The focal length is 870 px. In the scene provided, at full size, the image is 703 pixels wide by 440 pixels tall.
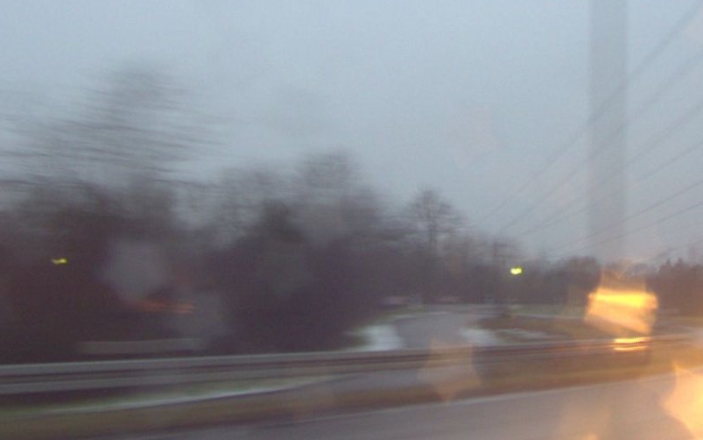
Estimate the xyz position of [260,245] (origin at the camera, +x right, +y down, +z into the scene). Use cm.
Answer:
(-272, 75, 2590)

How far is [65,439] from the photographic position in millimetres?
8926

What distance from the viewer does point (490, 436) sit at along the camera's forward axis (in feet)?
30.7

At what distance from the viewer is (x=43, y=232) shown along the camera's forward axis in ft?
68.4

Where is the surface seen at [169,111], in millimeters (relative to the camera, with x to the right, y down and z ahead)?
(-5728, -3236, 27690)

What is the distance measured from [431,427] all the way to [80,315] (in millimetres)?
11977

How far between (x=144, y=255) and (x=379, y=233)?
1247 inches

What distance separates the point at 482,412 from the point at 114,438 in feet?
15.9

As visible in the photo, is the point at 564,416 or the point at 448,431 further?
the point at 564,416

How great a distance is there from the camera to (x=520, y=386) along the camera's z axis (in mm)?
14659

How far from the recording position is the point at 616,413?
11.4 meters

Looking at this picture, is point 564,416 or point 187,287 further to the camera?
point 187,287

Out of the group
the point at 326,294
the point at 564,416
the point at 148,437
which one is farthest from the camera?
the point at 326,294

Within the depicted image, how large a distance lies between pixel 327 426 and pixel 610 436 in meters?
3.17

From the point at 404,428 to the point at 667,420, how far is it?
11.5 feet

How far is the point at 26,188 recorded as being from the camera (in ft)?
89.5

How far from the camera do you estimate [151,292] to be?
22435 mm

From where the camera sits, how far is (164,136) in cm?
2736

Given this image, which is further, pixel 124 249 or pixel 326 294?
pixel 326 294

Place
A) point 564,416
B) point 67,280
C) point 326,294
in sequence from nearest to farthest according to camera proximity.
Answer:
point 564,416 < point 67,280 < point 326,294

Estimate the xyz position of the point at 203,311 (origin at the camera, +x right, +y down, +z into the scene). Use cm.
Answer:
(-388, 231, 2265)

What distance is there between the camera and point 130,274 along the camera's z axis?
21917 mm

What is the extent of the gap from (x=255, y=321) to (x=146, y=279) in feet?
10.9
